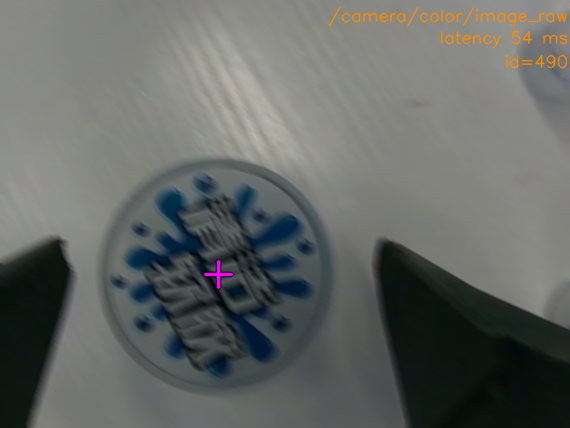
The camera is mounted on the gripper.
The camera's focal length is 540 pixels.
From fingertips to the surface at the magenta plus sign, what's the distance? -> Around 0.2 in.
